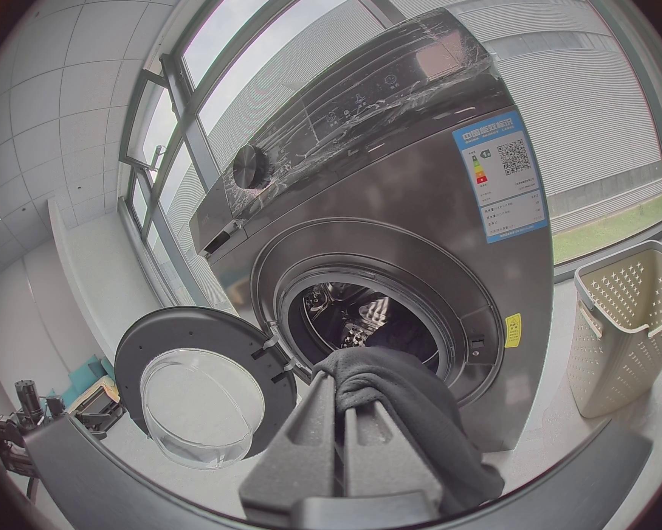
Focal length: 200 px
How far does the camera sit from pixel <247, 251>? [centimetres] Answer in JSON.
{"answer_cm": 33.0}
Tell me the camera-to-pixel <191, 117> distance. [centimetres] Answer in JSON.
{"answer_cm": 116.8}
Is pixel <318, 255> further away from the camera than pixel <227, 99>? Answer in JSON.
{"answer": false}
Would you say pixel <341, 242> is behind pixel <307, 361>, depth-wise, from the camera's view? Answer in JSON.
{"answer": false}
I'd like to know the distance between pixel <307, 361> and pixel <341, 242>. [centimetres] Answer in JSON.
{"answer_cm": 30.4}
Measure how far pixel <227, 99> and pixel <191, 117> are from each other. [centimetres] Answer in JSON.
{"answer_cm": 43.9}
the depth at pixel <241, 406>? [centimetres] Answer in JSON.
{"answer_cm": 33.7}
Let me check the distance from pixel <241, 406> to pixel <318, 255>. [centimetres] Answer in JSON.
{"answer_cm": 36.2}
